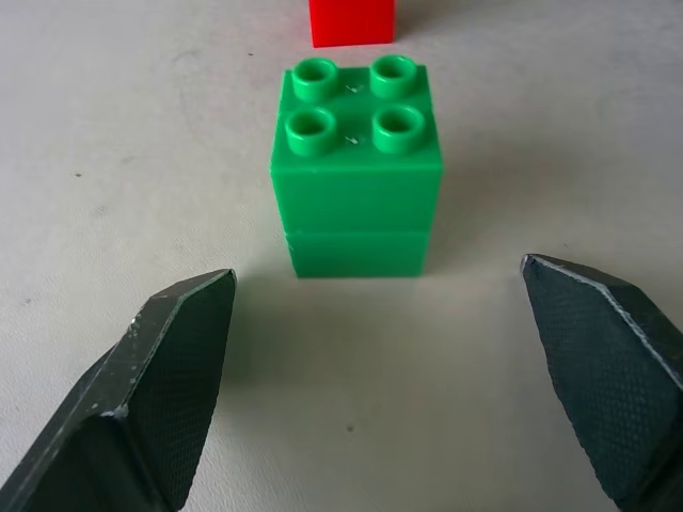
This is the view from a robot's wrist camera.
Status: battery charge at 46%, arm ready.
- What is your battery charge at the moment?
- My battery charge is at 46%.
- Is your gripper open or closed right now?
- My gripper is open.
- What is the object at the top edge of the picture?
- It is a red block, only partly in view.
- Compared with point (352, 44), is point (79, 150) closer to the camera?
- yes
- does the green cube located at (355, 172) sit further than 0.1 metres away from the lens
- no
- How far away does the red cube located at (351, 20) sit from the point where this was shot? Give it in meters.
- 0.146 metres
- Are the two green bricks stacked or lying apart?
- Stacked together
